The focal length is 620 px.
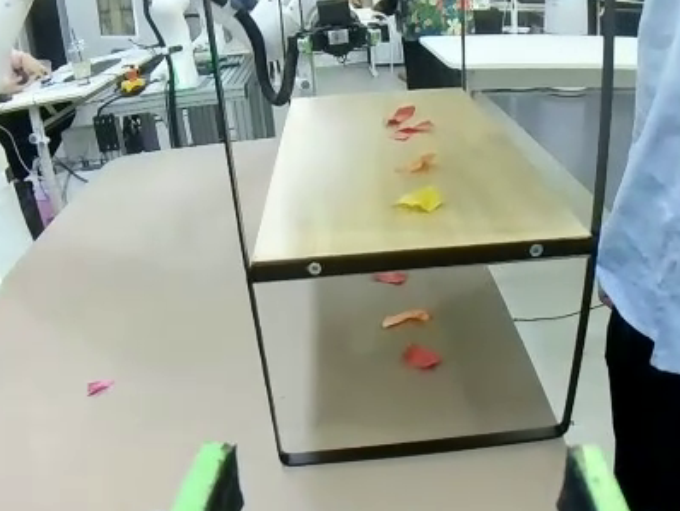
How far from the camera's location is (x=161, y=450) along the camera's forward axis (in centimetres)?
43.7

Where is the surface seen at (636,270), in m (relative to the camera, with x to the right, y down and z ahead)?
(0.290, 0.014, 0.555)

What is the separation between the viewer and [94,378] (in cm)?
52.4

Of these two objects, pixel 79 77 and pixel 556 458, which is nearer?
pixel 556 458

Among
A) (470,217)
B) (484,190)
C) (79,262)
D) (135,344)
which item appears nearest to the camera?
(470,217)

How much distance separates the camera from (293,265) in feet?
1.131

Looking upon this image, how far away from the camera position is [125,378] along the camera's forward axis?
0.522 meters

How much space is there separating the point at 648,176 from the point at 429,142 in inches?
8.25

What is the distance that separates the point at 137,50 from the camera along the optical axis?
311.6cm

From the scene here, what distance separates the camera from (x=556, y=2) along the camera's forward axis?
4254 millimetres

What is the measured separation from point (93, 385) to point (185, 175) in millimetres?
538

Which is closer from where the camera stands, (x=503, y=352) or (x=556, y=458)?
(x=556, y=458)

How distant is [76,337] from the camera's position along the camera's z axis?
0.587 metres

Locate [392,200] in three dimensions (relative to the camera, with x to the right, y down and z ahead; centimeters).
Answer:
(3.4, -3.6, 40.5)

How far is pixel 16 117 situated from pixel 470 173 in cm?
271.7

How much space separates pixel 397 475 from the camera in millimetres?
398

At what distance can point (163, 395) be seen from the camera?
1.625 feet

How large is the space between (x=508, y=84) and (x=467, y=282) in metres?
1.246

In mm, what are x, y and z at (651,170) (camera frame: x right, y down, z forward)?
(285, -80, 511)

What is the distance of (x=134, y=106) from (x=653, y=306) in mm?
2135

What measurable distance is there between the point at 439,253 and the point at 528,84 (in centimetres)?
149.8

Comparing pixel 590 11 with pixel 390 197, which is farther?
pixel 590 11

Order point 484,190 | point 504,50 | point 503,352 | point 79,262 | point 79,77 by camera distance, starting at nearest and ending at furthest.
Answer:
point 484,190, point 503,352, point 79,262, point 504,50, point 79,77
